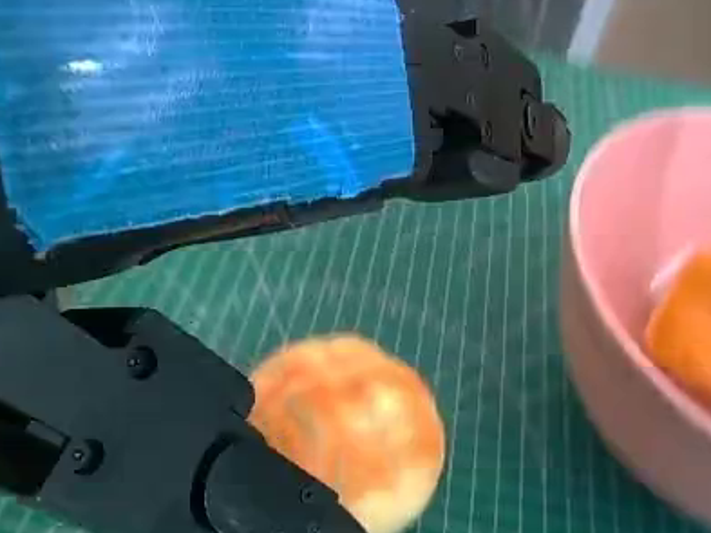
Question: Which is further into the scene, the point at (219, 347) or the pink bowl @ (639, 400)?
Answer: The more distant is the point at (219, 347).

Question: Need the closer of the point at (579, 293) and the point at (657, 288) to the camera.
Answer: That's the point at (579, 293).

Question: Distance of the round golden bun @ (353, 434) from the lens?
Answer: The camera is 21.9 cm from the round golden bun @ (353, 434).

Question: How far apart are the pink bowl @ (639, 400) and the round golden bun @ (353, 434) in real space, point to point?
Answer: Close to 8.7 cm.

Question: Distance of the point at (590, 335) from the lens?
Answer: About 21.2 cm from the camera.

Question: camera to the point at (672, 9) distance pls
Answer: The point at (672, 9) sits about 191.5 cm away.

Question: Please give distance of the point at (590, 335) from the point at (473, 268).
Answer: Roughly 13.9 cm.

Question: Camera distance of the point at (473, 268)?
Answer: Its depth is about 34.9 cm.

